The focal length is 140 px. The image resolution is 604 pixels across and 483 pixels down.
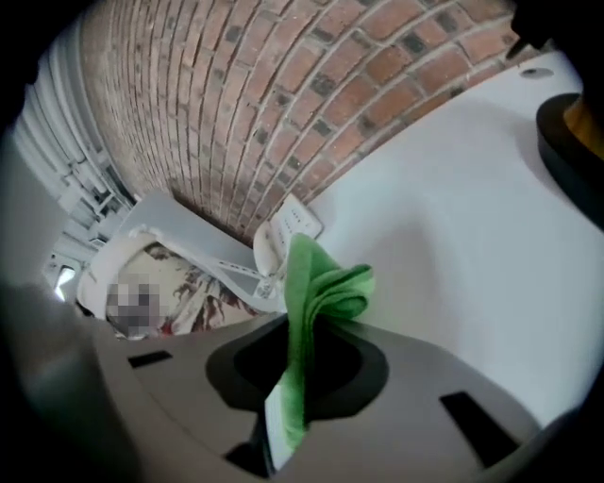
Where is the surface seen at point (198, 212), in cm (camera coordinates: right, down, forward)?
(-70.3, -19.5, 82.6)

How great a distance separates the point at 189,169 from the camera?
49.2 centimetres

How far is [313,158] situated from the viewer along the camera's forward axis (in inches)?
13.14

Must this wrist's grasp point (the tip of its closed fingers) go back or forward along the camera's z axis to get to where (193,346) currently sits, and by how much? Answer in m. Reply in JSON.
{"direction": "back", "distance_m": 0.062}

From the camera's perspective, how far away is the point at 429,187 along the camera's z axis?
0.385 feet

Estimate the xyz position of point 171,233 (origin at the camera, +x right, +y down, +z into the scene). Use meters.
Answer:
(-0.702, -0.043, 0.600)

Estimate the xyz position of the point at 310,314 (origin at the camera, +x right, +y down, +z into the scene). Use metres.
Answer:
(0.005, 0.052, 0.095)

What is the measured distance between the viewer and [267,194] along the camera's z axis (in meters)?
0.501

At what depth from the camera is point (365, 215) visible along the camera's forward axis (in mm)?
191

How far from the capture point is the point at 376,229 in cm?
16.1

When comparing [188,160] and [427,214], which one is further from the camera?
[188,160]

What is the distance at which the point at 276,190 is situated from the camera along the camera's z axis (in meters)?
0.468

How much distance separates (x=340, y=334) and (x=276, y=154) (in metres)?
0.415

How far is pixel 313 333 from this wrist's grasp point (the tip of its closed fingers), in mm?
24

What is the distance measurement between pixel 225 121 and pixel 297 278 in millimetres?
456

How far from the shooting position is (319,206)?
14.31 inches

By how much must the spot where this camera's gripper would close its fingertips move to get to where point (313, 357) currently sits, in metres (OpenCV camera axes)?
(0.015, 0.033, -0.017)

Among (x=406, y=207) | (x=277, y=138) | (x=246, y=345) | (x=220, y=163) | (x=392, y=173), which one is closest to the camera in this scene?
(x=246, y=345)

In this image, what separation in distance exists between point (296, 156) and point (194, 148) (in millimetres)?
400

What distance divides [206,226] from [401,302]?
89.3cm

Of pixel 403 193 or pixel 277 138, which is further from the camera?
pixel 277 138

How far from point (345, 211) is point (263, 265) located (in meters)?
0.185

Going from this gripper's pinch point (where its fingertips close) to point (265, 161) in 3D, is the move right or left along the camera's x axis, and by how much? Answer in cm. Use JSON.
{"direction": "left", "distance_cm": 10.3}

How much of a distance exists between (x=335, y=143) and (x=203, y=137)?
42.1 cm

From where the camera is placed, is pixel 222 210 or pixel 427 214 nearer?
pixel 427 214

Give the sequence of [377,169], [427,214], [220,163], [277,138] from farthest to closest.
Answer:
[220,163] → [277,138] → [377,169] → [427,214]

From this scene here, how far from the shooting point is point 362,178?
0.248m
